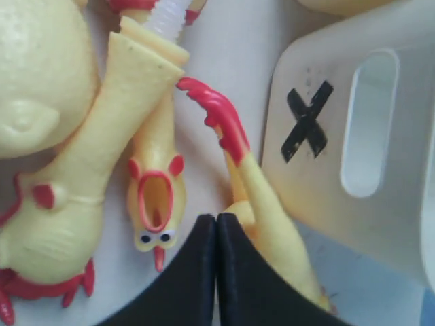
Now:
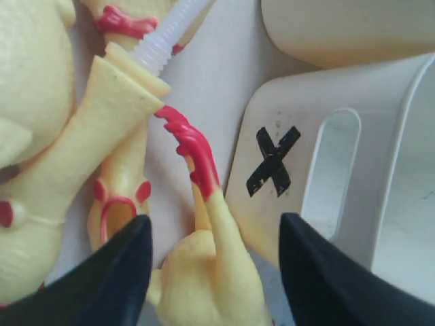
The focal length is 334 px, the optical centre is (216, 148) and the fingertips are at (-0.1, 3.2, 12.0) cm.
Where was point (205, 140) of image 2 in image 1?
[231, 104]
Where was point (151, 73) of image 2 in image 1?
[166, 40]
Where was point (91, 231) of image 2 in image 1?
[130, 208]
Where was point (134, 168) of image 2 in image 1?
[164, 142]
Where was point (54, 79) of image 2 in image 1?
[73, 58]
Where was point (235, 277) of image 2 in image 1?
[274, 239]
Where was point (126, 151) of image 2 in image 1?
[154, 127]
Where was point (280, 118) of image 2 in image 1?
[310, 76]
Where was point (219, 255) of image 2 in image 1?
[257, 220]
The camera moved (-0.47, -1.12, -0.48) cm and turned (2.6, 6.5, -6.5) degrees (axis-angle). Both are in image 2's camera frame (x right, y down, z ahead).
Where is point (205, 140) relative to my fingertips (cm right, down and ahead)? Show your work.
Match in image 1: (231, 104)
Lens distortion: small
Corrected for the turn = (231, 104) rotated by (-2.6, -6.5, 6.5) degrees = (197, 119)
Parallax in y = 119 − 140 = -21 px
Pixels from centre = 119 − 148 = -29 px
Depth = (focal length × move down − pixels from centre × move ahead) / parallax = (334 × (-1.12) − (-29) × (-0.48)) / (-21) = (-374.08 − 13.92) / (-21) = -388 / (-21) = 18.5 cm
Right of the camera = (x − centre x) × depth / focal length = (205 − 216) × 18.5 / 334 = -0.6 cm
Down from the camera = (y − centre y) × depth / focal length = (140 − 148) × 18.5 / 334 = -0.4 cm
Offset = (right, down, depth) − fingertips = (-0.6, -0.4, 18.5) − (-0.1, 3.2, 12.0) = (-0.5, -3.6, 6.5) cm
Between the fingers? no
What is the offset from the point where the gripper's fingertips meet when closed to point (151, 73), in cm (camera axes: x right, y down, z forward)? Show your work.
Match in image 1: (166, 40)
Lens distortion: small
Corrected for the turn = (166, 40) rotated by (-2.6, -6.5, 6.5) degrees = (139, 47)
Parallax in y = 47 − 73 = -26 px
Pixels from centre = 47 − 148 = -101 px
Depth = (focal length × move down − pixels from centre × move ahead) / parallax = (334 × (-1.12) − (-101) × (-0.48)) / (-26) = (-374.08 − 48.48) / (-26) = -422.56 / (-26) = 16.3 cm
Right of the camera = (x − centre x) × depth / focal length = (151 − 216) × 16.3 / 334 = -3.2 cm
Down from the camera = (y − centre y) × depth / focal length = (73 − 148) × 16.3 / 334 = -3.7 cm
Offset = (right, down, depth) − fingertips = (-3.2, -3.7, 16.3) − (-0.1, 3.2, 12.0) = (-3.1, -6.9, 4.3) cm
Between the fingers? no
